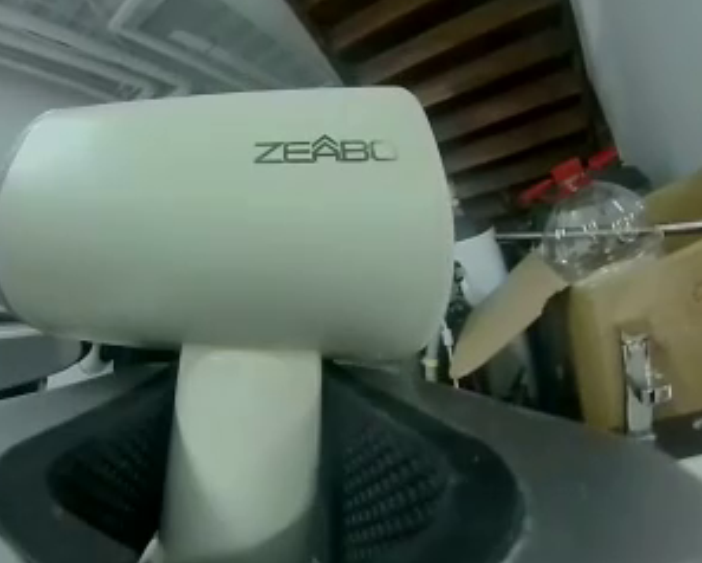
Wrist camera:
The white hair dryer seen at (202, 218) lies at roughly 7 centimetres from the camera.
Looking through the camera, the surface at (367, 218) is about 7 centimetres away.
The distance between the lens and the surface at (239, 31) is 189 centimetres.
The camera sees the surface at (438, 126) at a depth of 220 centimetres.
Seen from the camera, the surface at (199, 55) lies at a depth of 178 centimetres.
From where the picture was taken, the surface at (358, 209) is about 7 centimetres away.
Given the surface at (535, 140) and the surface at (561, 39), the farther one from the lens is the surface at (535, 140).
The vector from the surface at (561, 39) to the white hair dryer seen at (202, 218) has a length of 230 centimetres.
